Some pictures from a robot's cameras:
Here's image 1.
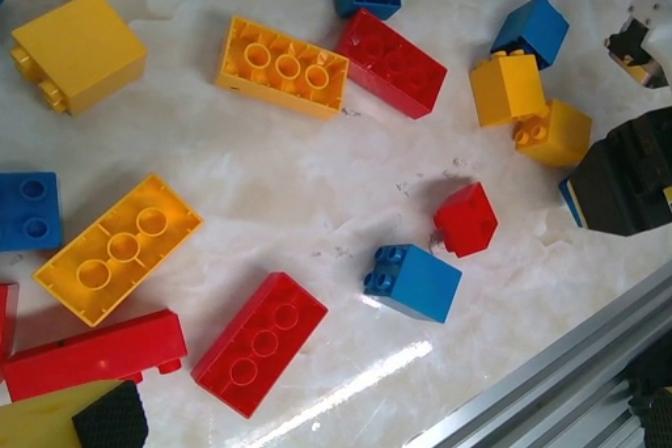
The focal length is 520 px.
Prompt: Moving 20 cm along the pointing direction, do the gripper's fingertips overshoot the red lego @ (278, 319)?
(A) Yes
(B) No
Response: A

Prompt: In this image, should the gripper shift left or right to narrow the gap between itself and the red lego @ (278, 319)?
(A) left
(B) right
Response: A

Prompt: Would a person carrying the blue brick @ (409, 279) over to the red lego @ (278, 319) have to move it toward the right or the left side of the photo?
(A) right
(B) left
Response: B

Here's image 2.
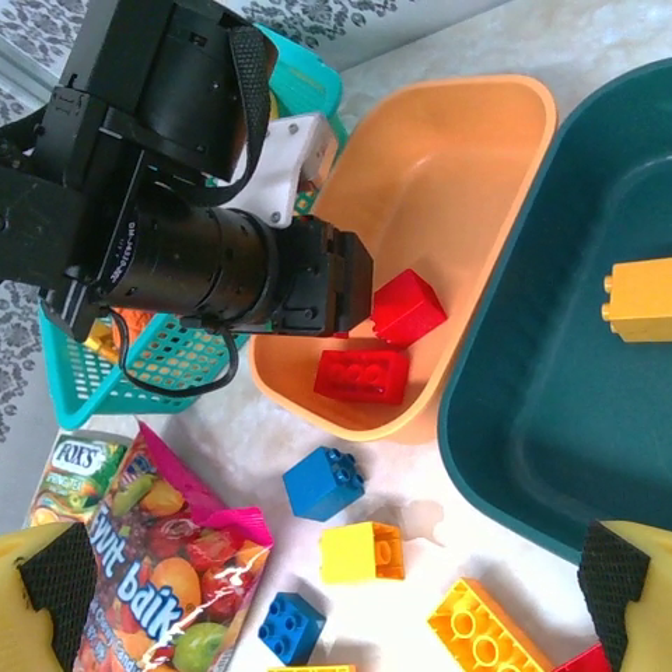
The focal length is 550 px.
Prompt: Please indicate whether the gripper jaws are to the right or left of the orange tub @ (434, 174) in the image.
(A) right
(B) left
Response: B

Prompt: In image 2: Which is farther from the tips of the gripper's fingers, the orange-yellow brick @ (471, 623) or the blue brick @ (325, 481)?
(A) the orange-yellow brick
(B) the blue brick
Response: B

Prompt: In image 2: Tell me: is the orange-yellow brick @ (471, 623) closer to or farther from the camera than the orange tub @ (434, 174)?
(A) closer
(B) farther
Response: A

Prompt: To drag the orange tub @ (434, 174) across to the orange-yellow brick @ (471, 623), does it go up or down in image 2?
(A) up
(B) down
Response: B

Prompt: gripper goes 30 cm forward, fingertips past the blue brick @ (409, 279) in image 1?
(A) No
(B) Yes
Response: B

